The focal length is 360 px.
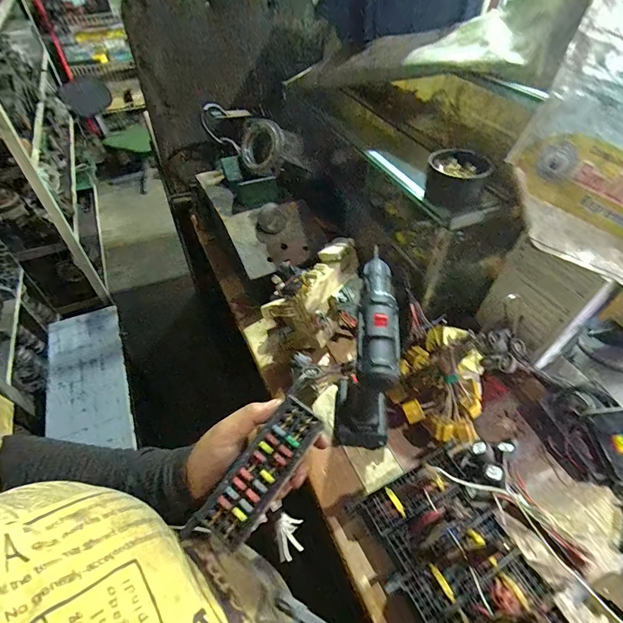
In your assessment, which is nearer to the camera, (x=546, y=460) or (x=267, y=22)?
(x=546, y=460)

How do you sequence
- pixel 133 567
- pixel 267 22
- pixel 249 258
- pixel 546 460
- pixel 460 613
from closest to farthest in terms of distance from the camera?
pixel 133 567 → pixel 460 613 → pixel 546 460 → pixel 249 258 → pixel 267 22

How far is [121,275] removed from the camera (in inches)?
84.61

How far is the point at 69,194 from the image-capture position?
5.857 feet

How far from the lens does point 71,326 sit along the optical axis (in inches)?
44.98

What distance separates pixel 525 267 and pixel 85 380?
1.132 metres

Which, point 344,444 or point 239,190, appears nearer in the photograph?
point 344,444

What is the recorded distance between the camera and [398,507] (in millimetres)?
441

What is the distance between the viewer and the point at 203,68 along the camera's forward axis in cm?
93.5

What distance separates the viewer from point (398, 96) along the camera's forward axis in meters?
0.729

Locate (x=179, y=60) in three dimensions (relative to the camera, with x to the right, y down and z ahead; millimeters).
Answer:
(-322, -614, 884)

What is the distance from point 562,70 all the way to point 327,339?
469 mm

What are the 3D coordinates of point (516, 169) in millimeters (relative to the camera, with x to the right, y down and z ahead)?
(255, -177, 450)

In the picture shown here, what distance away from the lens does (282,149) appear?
754mm

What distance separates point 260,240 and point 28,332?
1.242 metres

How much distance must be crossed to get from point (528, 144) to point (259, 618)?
0.555 metres

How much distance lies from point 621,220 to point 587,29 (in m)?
0.223

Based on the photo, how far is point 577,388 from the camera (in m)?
0.571

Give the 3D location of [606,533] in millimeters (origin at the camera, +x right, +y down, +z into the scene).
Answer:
(375, 283, 461)

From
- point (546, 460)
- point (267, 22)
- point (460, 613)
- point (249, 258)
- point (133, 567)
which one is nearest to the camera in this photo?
point (133, 567)

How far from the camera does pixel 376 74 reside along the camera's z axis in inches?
26.54

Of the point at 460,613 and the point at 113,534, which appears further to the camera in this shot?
the point at 460,613

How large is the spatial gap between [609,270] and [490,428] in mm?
273
